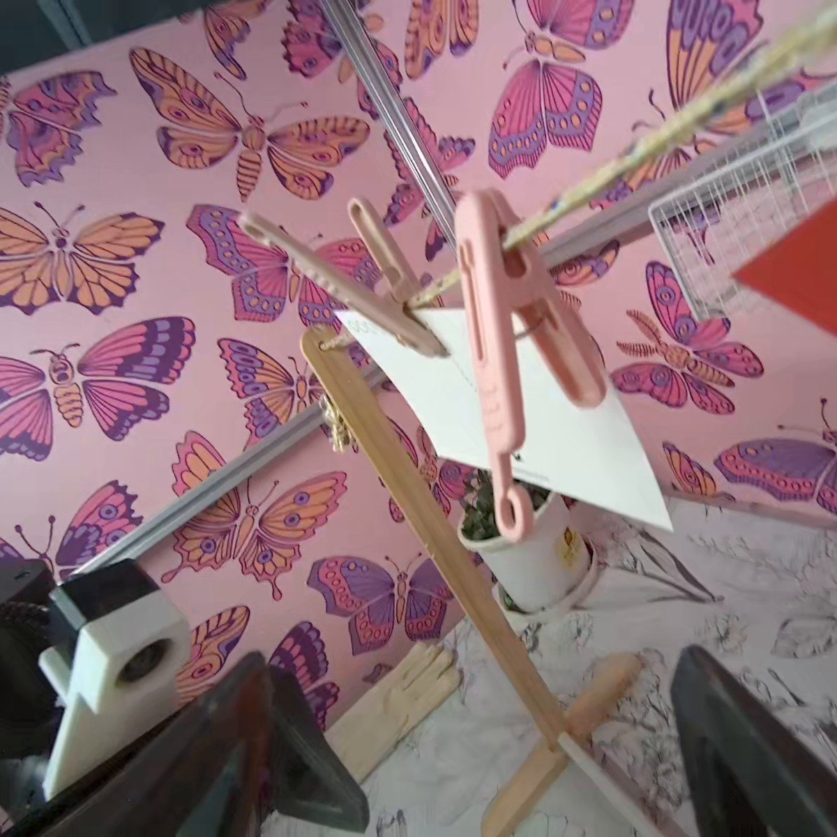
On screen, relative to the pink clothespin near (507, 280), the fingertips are lower.
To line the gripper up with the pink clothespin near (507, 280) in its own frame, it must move 64 mm up.
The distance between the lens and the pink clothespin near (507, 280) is 109 mm.
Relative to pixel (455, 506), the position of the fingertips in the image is lower.
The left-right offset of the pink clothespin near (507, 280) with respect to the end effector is 8 mm to the right.
